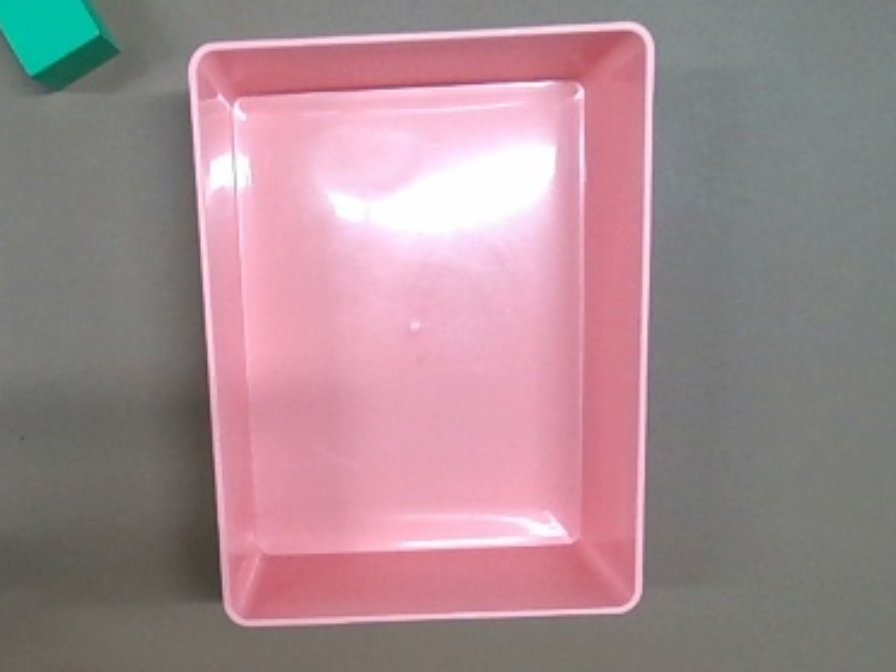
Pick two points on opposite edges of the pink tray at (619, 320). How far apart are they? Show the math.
Real size ≈ 32.0 cm
Edges: (419, 35), (443, 617)
Size in the image = √((443 − 419)² + (617 − 35)²) = 582 px
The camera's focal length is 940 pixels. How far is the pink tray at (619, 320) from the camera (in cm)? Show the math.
Distance from the camera = focal length × real size / size in the image = 940 × 32.0 / 582 = 51.7 cm
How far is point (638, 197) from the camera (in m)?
0.492
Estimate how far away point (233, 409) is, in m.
0.569
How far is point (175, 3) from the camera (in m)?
0.559
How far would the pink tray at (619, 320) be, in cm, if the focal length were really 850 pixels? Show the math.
Distance from the camera = focal length × real size / size in the image = 850 × 32.0 / 582 = 46.7 cm
